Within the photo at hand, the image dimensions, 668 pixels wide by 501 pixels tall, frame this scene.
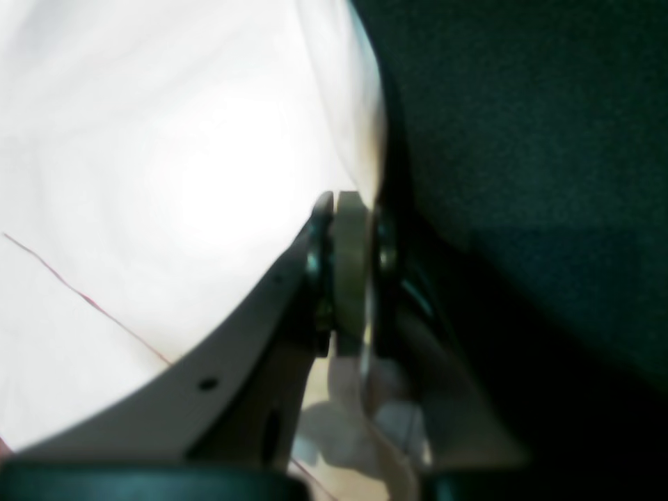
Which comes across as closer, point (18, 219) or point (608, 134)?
point (608, 134)

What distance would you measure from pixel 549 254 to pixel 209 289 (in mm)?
110

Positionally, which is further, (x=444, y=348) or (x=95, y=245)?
(x=95, y=245)

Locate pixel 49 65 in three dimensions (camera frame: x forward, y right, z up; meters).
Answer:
(0.152, -0.108, 0.071)

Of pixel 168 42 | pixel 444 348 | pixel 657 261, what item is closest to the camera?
pixel 444 348

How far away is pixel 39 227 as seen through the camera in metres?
0.167

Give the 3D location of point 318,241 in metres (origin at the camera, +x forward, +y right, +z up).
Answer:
(0.091, -0.003, 0.002)

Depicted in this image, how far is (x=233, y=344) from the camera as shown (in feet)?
0.222

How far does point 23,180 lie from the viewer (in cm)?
16.6

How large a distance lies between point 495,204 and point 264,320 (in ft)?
0.238

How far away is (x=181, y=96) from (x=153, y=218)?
4.5 centimetres

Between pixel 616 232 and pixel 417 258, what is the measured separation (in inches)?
2.26

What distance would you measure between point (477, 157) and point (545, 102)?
22mm

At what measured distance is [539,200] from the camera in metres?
0.102

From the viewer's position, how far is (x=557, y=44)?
3.76 inches

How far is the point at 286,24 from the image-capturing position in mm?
116

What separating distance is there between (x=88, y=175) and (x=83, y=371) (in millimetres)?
82

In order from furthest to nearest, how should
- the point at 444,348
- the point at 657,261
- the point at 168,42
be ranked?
1. the point at 168,42
2. the point at 657,261
3. the point at 444,348

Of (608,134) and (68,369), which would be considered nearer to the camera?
(608,134)

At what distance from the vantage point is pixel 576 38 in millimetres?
94

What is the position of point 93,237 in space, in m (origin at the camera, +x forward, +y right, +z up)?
(0.158, -0.095, 0.005)

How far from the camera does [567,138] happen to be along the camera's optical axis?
0.098 metres

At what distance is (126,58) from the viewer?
142mm
